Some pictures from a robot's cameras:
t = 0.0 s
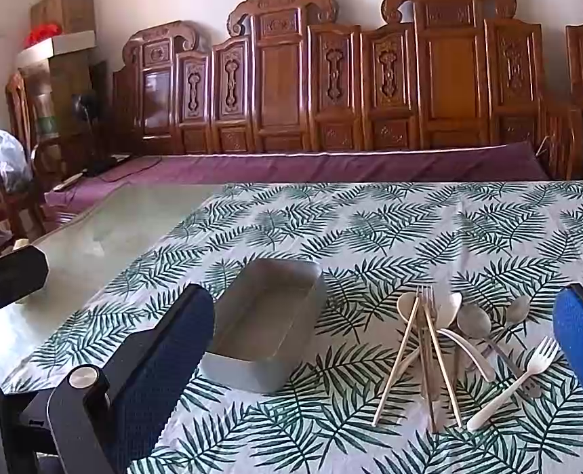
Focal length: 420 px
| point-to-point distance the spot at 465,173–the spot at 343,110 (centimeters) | 60 |
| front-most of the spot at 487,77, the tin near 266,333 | tin near 266,333 |
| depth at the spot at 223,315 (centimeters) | 56 |
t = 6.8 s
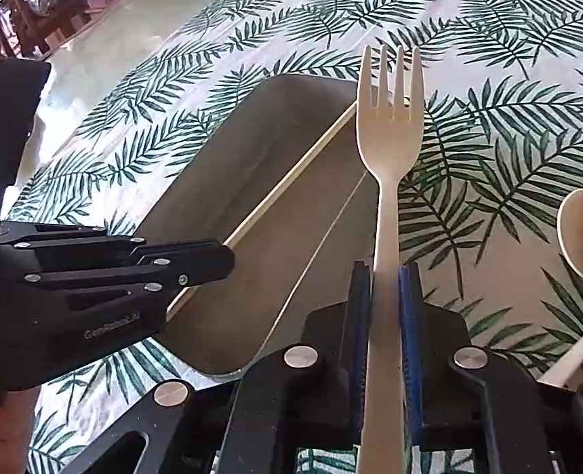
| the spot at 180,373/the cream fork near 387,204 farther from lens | spot at 180,373 |
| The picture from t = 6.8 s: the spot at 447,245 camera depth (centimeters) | 24 |
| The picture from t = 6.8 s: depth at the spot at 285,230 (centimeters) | 29 |
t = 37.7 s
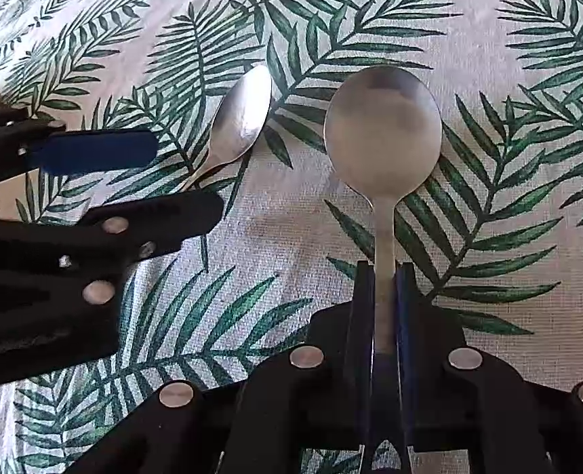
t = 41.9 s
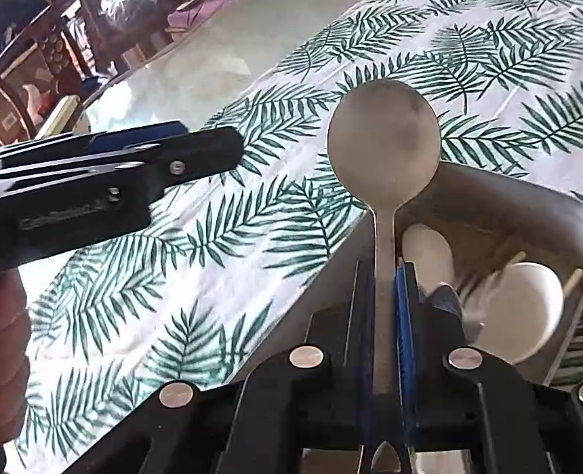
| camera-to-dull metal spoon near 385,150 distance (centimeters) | 14 |
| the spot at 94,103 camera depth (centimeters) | 73 |
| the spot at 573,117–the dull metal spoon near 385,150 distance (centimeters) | 24 |
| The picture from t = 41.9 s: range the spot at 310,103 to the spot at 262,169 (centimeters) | 10 |
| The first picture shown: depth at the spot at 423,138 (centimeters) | 147 |
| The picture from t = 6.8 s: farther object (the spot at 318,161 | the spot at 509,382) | spot at 318,161 |
